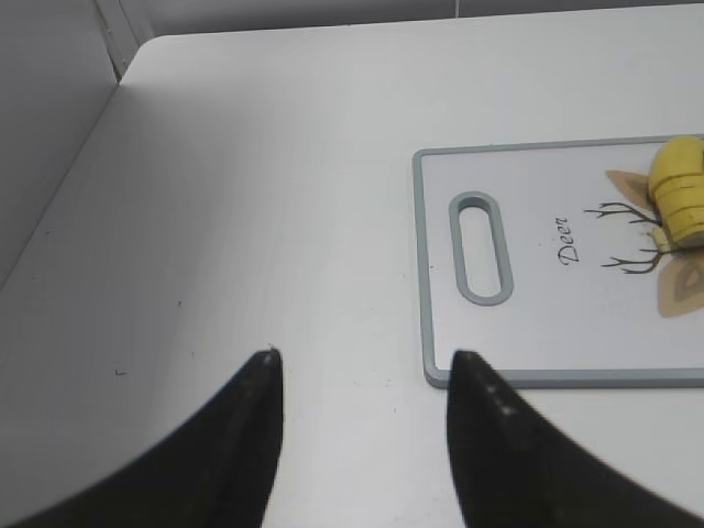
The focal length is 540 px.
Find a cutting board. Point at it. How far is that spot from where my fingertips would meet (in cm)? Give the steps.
Where the fingertips would meet: pixel (364, 405), depth ≈ 12.0 cm
Cutting board: pixel (556, 305), depth ≈ 37.4 cm
Ahead = object depth − fingertip depth = 37.4 − 12.0 = 25.4 cm
Right of the fingertips ≈ 13.8 cm
Down from the fingertips ≈ 0.6 cm
Distance = √(ahead² + right² + down²) = √(25.4² + 13.8² + 0.6²) = 28.9 cm
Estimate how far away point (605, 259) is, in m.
0.40
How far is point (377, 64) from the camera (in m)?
0.59
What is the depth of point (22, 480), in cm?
33.2
